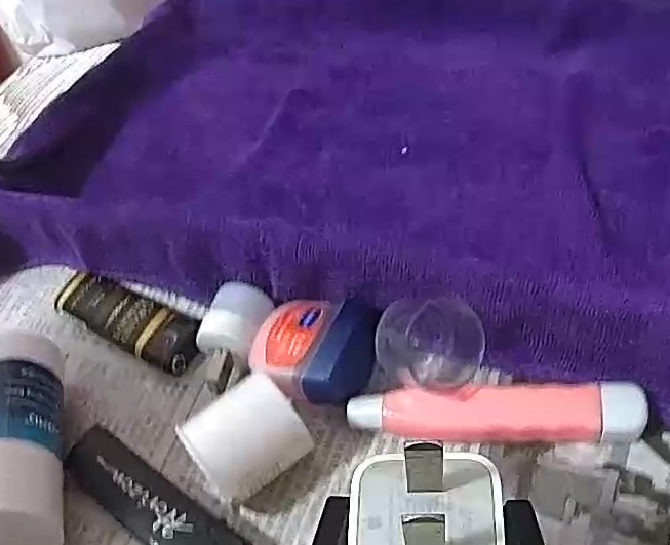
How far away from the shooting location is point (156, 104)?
0.357m

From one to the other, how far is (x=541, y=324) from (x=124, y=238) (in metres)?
0.155

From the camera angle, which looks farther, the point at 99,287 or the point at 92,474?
the point at 99,287

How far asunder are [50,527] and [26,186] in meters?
0.184

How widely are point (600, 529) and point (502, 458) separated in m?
0.036

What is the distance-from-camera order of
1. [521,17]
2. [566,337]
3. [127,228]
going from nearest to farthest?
[566,337]
[127,228]
[521,17]

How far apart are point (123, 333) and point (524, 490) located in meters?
0.155

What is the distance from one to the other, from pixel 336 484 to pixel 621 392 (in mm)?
88

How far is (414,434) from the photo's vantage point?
0.181 meters

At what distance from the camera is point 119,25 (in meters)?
0.444

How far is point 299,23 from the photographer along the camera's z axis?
36.3cm

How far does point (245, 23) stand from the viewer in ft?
1.233

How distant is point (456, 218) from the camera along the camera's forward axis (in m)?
0.237

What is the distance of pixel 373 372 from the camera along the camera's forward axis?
20.2 centimetres

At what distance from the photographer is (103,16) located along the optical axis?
0.436 m

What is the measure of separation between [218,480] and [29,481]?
0.210ft

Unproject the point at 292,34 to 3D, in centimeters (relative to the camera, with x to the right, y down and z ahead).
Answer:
(-2.9, -14.5, 36.5)

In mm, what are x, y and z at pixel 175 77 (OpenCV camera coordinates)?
(-100, -121, 370)

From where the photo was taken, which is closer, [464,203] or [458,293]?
[458,293]

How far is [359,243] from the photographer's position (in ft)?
0.626

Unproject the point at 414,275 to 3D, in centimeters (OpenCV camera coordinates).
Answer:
(2.3, 0.1, 18.3)

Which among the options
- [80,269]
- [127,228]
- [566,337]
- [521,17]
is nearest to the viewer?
[566,337]
